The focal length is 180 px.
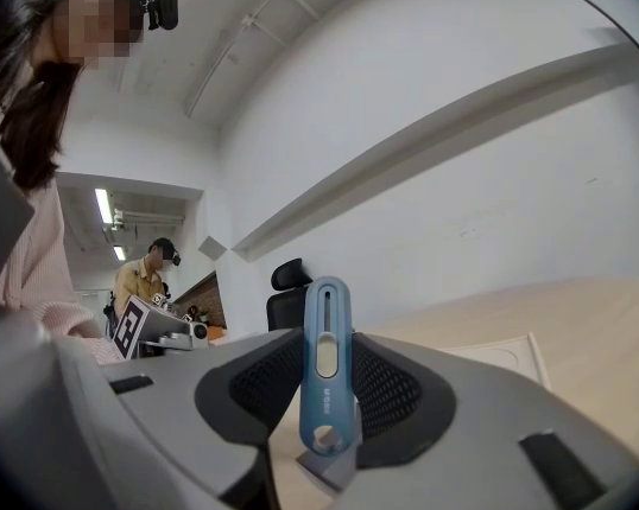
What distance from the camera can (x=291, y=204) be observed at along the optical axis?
0.997 meters

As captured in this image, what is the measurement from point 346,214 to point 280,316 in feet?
2.455

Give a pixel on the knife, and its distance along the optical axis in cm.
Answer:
(324, 365), 10.1 cm

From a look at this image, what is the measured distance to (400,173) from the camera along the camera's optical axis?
28.58 inches

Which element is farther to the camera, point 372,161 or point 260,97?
point 260,97

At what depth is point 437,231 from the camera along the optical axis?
2.166 ft

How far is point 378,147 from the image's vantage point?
2.163 ft

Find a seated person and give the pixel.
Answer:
(145, 276)

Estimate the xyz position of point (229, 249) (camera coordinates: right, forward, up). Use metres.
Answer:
(-0.769, 1.468, 0.036)

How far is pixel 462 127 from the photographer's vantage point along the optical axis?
52.2cm

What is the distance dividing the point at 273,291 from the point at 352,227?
80.1 cm

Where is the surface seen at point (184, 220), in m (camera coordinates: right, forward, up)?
(-2.380, 2.742, 0.568)

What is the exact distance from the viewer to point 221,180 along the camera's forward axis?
1573 millimetres

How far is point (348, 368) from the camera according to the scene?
10.0 centimetres

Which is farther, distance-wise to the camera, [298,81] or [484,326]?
[298,81]

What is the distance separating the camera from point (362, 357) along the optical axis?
0.295 feet

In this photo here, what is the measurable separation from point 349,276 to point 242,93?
209.7cm

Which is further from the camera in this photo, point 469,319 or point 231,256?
point 231,256

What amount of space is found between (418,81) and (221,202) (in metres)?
1.691
